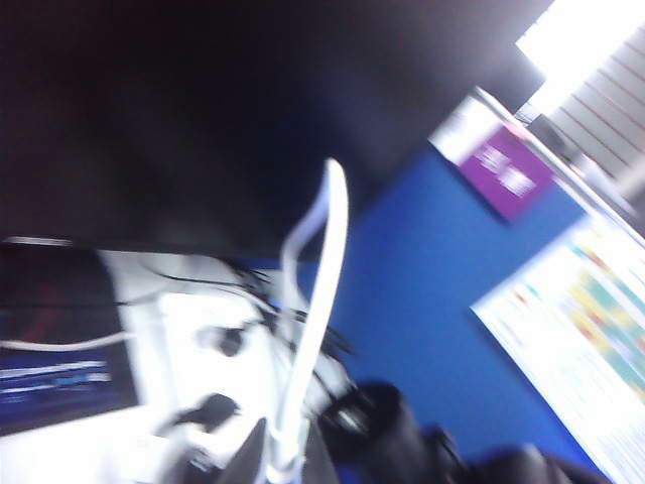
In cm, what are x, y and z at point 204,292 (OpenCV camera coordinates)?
(-16.3, 6.4, 58.6)

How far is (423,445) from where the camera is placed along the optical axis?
0.786ft

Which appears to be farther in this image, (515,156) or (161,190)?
(515,156)

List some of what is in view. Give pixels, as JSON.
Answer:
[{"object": "Type-C charging cable", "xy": [320, 301]}]

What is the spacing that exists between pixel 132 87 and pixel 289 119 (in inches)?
4.45

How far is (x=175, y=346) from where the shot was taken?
481 mm

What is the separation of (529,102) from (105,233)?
1240mm

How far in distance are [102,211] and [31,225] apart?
1.68 inches

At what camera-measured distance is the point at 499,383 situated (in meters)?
0.61

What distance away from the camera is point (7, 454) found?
1.105 feet

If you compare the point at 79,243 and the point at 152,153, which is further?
the point at 79,243

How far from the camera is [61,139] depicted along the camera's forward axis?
0.26 m

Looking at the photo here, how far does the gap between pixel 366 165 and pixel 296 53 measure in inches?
6.45

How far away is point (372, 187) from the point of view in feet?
1.56

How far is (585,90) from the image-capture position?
1.81 m

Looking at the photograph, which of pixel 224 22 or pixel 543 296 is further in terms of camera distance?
pixel 543 296

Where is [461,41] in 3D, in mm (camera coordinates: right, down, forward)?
(103, -159, 364)

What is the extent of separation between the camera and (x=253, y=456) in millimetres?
82
